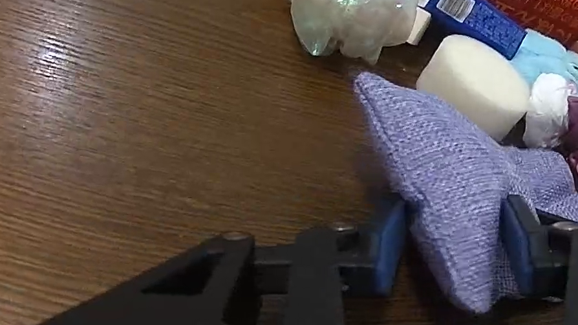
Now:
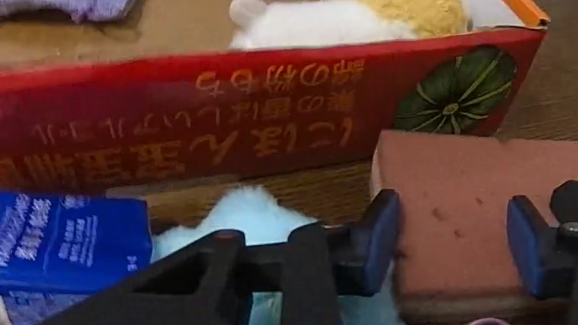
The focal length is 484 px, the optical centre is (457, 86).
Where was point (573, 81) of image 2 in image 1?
out of view
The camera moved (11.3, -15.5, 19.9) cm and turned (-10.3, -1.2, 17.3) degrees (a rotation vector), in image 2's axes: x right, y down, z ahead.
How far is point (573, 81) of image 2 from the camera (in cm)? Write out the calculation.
Same point in image 1: out of view, so can't triangulate
Depth ≈ 31.5 cm
